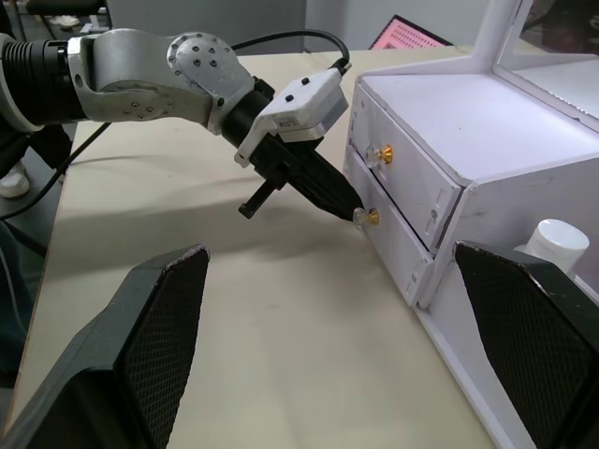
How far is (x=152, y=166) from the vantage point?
39.3cm

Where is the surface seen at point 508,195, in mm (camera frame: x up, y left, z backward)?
(14, -114, -204)

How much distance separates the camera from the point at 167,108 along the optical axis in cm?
27.3

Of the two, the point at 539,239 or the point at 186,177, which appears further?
the point at 186,177

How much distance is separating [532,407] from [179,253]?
0.264ft

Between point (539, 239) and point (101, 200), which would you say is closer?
point (539, 239)

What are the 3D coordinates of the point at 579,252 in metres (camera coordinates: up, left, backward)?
(-0.014, -0.129, -0.170)

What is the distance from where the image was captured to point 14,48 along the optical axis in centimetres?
24.6

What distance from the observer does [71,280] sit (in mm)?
278

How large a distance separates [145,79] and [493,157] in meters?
0.23

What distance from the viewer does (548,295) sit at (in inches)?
2.66

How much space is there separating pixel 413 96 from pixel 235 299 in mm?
201

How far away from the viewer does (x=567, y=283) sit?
0.231 feet

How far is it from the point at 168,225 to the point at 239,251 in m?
0.07

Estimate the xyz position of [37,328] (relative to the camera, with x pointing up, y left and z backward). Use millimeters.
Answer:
(-73, 180, -246)

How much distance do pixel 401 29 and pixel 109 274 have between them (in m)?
1.20

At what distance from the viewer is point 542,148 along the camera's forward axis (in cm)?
22.3

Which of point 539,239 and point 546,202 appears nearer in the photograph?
point 539,239

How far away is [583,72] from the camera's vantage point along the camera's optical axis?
1.034 ft

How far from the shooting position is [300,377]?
0.23 m

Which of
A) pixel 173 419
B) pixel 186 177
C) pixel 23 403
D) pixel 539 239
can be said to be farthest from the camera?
pixel 186 177

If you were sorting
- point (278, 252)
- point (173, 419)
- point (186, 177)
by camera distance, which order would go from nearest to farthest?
1. point (173, 419)
2. point (278, 252)
3. point (186, 177)

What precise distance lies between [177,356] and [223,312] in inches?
7.57
